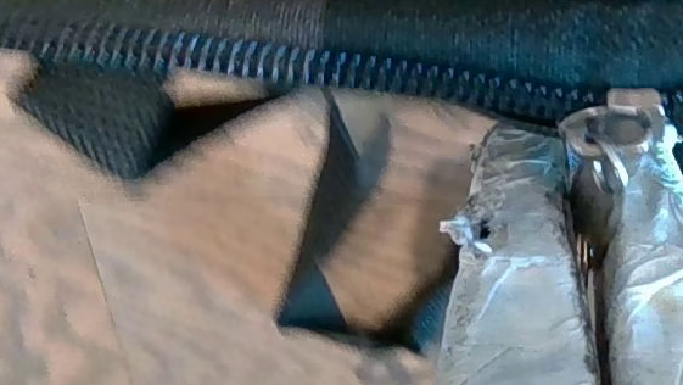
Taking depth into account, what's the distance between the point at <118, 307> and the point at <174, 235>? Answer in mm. around 52 mm
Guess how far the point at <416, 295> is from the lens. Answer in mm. around 306 mm
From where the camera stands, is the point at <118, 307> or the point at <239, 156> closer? the point at <239, 156>
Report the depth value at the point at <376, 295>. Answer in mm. around 314 mm
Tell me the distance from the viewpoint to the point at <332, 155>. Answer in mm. around 294 mm
